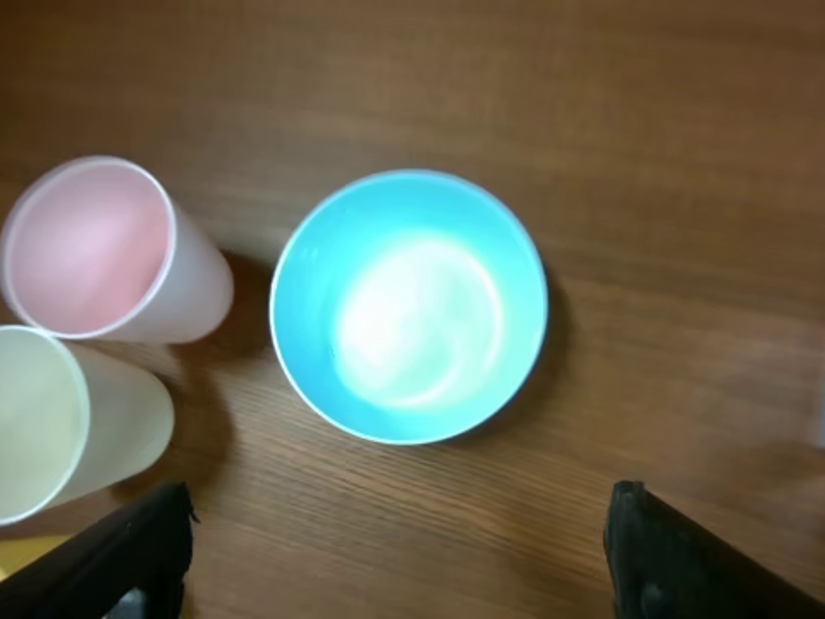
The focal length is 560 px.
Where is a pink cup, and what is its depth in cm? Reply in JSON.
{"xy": [116, 274], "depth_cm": 28.6}
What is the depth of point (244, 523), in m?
0.28
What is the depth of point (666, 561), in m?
0.07
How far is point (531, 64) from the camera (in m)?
0.30
